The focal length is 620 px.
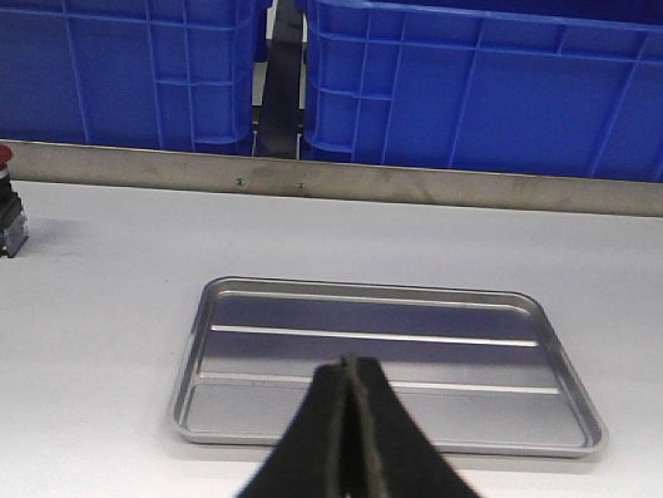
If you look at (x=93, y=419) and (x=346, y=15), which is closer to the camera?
(x=93, y=419)

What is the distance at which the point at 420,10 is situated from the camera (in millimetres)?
486

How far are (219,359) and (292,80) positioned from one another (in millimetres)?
424

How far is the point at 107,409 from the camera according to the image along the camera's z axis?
0.339m

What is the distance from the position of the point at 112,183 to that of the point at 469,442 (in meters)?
0.404

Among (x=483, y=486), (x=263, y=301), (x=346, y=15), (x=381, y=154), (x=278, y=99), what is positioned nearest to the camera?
(x=483, y=486)

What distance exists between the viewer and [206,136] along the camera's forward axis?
563 millimetres

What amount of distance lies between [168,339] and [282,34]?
548mm

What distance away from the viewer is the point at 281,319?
415mm

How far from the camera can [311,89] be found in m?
0.560

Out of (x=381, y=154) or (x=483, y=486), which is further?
(x=381, y=154)

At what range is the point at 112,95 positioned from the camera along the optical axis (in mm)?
537

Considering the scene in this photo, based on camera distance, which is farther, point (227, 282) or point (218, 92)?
point (218, 92)

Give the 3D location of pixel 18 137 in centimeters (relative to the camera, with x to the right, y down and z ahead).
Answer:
(-28.2, -10.1, 56.2)

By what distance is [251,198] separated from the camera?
0.571 metres

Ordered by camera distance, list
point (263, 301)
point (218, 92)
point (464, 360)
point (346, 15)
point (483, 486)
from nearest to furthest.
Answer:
point (483, 486), point (464, 360), point (263, 301), point (346, 15), point (218, 92)

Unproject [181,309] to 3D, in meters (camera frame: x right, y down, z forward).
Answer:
(-0.102, 0.041, 0.422)

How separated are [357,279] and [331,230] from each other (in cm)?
7.7

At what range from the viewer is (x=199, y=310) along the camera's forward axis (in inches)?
16.15

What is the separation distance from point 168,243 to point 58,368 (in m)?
0.150

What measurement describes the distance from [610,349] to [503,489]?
15.7cm

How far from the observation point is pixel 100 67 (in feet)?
1.705

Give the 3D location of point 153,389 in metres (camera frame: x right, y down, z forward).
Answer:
(-0.101, 0.080, 0.355)
